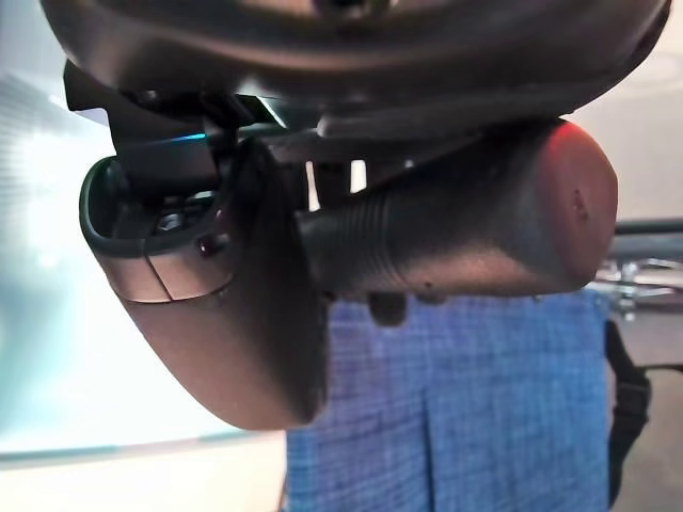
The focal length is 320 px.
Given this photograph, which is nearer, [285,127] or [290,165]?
[285,127]

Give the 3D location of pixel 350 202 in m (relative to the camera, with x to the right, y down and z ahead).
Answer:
(0.003, -0.016, 0.080)

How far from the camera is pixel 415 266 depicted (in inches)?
2.72

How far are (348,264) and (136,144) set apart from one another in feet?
0.159

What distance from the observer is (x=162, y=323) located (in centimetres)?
6.6

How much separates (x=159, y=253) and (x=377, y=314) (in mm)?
102

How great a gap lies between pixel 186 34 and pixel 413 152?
60mm

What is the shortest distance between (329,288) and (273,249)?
2.5cm

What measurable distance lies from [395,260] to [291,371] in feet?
0.132

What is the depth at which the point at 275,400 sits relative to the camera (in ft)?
0.284

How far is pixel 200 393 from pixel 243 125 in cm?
6.7

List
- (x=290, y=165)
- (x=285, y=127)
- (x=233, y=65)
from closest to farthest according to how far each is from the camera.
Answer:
(x=233, y=65) → (x=285, y=127) → (x=290, y=165)

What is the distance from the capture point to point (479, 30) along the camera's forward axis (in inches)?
1.56

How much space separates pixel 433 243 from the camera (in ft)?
0.213

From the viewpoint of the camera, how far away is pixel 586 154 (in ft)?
0.199

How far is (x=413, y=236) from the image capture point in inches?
2.64

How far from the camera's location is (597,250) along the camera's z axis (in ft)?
0.200

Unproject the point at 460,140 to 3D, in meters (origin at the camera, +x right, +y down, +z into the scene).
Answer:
(0.025, -0.026, 0.067)

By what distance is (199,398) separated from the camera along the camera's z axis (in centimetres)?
8.6

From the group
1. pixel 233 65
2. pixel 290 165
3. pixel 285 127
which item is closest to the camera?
pixel 233 65

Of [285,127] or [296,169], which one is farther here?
[296,169]

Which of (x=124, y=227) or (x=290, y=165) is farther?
(x=290, y=165)

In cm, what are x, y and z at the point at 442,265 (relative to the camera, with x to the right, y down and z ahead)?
(2.1, 0.0, 6.6)
